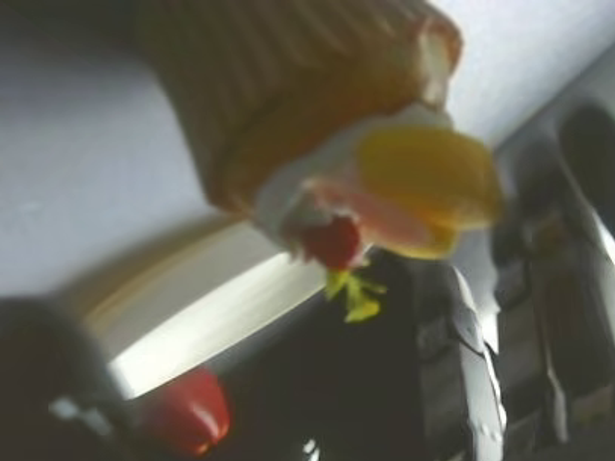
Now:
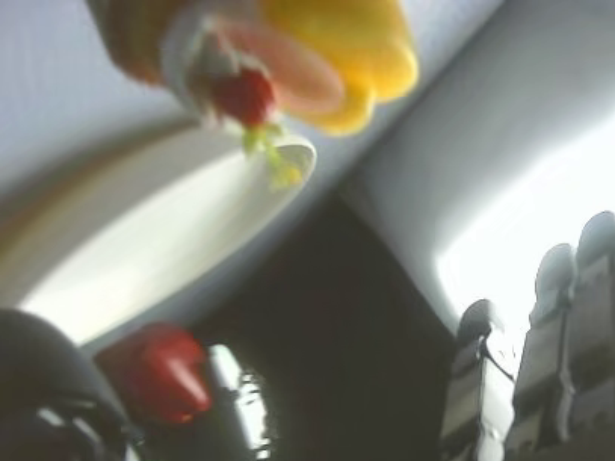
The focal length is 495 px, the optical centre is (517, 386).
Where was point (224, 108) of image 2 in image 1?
[313, 250]
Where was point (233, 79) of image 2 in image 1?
[325, 227]
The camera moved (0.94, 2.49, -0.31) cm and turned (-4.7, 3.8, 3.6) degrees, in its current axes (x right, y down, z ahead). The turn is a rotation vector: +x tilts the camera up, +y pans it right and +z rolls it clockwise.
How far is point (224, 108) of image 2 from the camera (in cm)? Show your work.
Match in image 1: (313, 250)
Lens distortion: small
Without the rotation = (313, 250) rotated by (4.7, -3.8, -3.6) degrees = (257, 215)
Shift in y = 215 − 108 = 107 px
Pixels from centre = 215 − 386 = -171 px
Depth = (focal length × move down − pixels from centre × move ahead) ÷ shift = (495 × 2.49 − (-171) × (-0.31)) ÷ 107 = (1232.55 − 53.01) ÷ 107 = 1179.54 ÷ 107 = 11.0 cm
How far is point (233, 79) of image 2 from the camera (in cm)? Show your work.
Match in image 1: (325, 227)
Lens distortion: small
Without the rotation = (325, 227) rotated by (4.7, -3.8, -3.6) degrees = (268, 190)
Shift in y = 190 − 79 = 111 px
Pixels from centre = 190 − 386 = -196 px
Depth = (focal length × move down − pixels from centre × move ahead) ÷ shift = (495 × 2.49 − (-196) × (-0.31)) ÷ 111 = (1232.55 − 60.76) ÷ 111 = 1171.79 ÷ 111 = 10.6 cm
